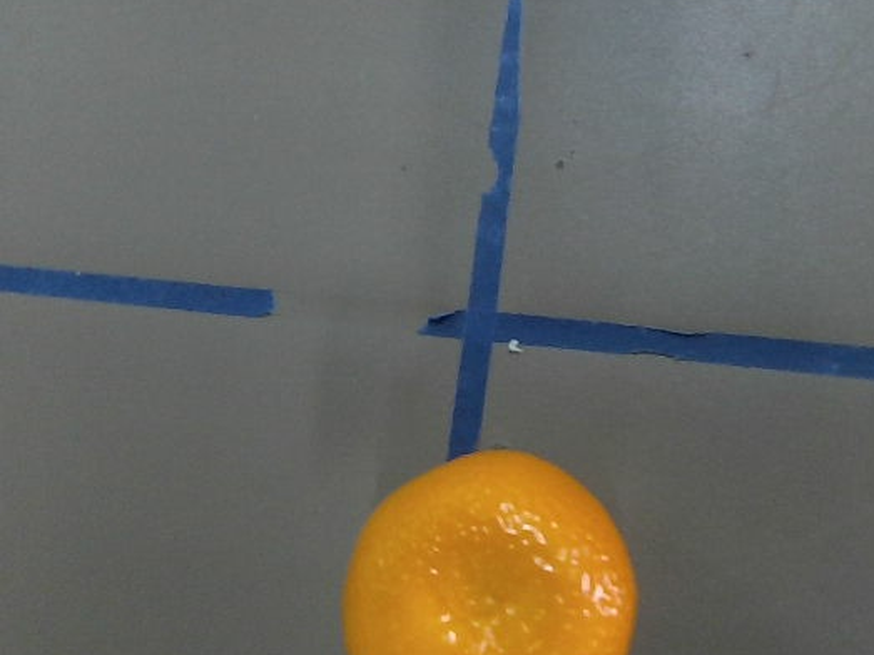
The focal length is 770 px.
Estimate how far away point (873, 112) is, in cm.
25.4
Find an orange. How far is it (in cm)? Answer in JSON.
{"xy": [492, 565], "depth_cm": 18.9}
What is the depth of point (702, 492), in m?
0.236
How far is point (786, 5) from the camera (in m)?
0.265
